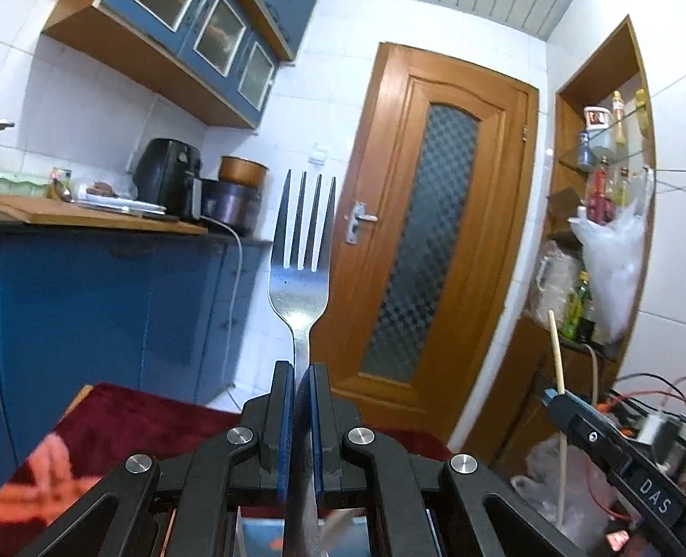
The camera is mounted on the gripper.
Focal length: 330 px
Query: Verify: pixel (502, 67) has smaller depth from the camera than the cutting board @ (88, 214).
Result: no
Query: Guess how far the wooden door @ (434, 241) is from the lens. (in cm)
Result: approximately 138.6 cm
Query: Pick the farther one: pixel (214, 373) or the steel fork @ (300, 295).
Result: pixel (214, 373)
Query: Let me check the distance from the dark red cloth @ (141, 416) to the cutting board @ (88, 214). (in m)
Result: approximately 0.407 m
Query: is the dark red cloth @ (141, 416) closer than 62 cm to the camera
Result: yes
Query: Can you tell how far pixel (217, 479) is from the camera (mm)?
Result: approximately 57 mm
